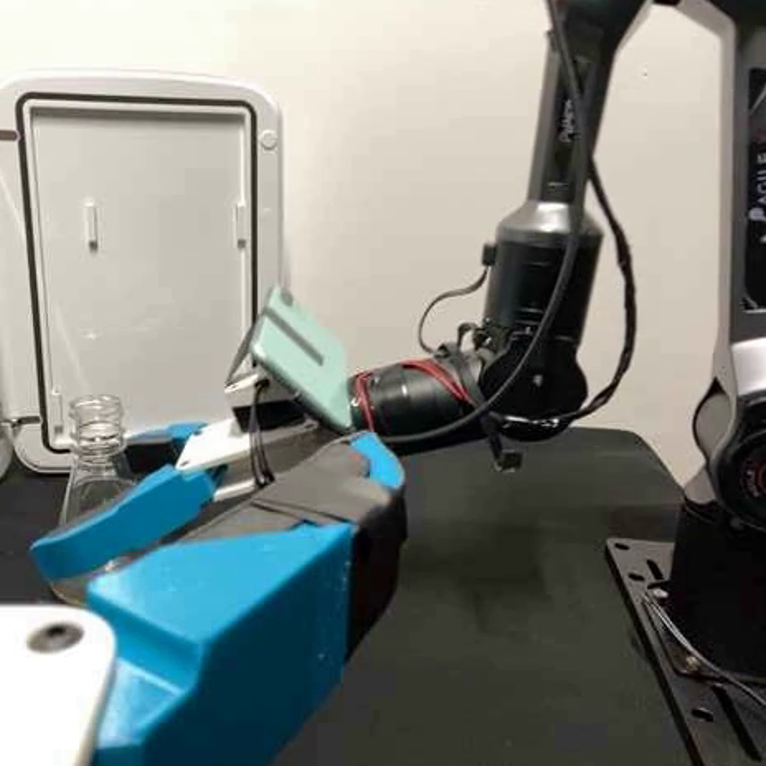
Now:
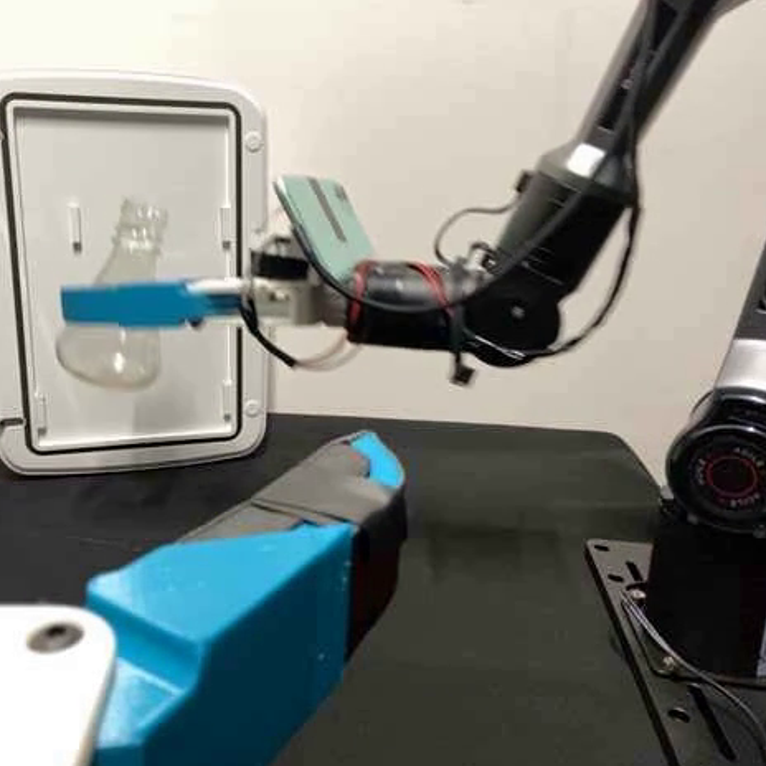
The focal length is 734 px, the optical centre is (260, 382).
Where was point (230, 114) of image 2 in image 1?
[245, 112]
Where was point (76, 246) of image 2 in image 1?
[92, 245]
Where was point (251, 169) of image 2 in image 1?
[267, 167]
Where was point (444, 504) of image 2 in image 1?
[461, 503]
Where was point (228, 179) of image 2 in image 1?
[243, 177]
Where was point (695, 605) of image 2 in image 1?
[719, 604]
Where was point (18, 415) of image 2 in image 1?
[35, 413]
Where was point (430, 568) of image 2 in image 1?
[447, 567]
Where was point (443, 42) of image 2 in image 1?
[459, 38]
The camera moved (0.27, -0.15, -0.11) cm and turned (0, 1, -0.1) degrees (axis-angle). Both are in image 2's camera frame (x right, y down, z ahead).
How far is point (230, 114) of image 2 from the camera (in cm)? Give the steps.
Same point in image 1: (245, 112)
Lens distortion: small
Corrected for the turn = (245, 112) rotated by (0, -1, 0.1) degrees = (233, 112)
Parallax in x = 233 − 230 = 3 px, too small to triangulate
Estimated depth ≈ 66.0 cm
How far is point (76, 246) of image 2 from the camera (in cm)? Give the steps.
Same point in image 1: (92, 245)
Lens distortion: small
Corrected for the turn = (92, 245) rotated by (0, -1, 0.1) degrees = (79, 244)
Parallax in x = 79 − 76 = 3 px, too small to triangulate
Estimated depth ≈ 65.8 cm
